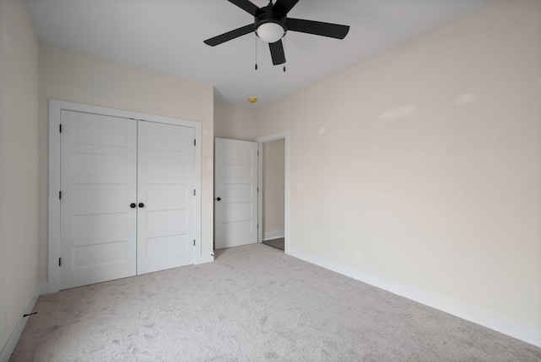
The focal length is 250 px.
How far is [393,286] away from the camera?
2.79m

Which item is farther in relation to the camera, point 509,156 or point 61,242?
point 61,242

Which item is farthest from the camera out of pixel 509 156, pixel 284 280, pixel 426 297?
pixel 284 280

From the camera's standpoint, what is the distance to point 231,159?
15.4 ft

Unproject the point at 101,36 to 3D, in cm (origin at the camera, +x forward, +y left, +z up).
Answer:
(257, 174, 149)

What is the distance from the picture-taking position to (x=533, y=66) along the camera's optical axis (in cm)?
192

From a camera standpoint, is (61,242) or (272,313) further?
(61,242)

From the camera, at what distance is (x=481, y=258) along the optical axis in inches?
85.3

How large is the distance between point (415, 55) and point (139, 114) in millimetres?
3328

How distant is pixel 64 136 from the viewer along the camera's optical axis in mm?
2812

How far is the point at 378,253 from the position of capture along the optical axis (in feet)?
9.66

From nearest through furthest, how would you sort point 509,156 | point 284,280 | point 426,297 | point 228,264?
point 509,156 < point 426,297 < point 284,280 < point 228,264

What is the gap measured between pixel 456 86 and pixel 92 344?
3.72 metres

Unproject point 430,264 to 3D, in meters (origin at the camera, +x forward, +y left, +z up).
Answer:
(2.50, -1.60, -0.84)

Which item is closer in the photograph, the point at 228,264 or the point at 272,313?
the point at 272,313

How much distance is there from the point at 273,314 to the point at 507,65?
2.90 meters

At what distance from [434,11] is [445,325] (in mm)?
2723

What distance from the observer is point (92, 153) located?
9.74 feet

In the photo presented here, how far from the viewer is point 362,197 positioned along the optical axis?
311 centimetres

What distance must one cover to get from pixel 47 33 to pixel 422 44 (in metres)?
3.81

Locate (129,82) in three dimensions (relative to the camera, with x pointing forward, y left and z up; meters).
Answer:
(3.21, 1.81, 1.26)

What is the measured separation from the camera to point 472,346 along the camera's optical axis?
1.87 metres

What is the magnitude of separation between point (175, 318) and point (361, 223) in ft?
7.51
